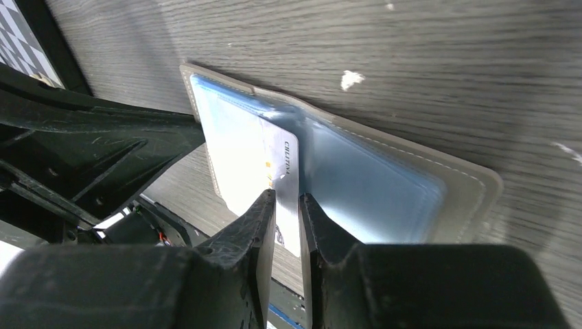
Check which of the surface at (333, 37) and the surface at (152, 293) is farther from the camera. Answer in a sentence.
The surface at (333, 37) is further.
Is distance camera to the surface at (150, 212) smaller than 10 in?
nope
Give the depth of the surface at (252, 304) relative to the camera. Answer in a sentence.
I'd estimate 3.0 in.
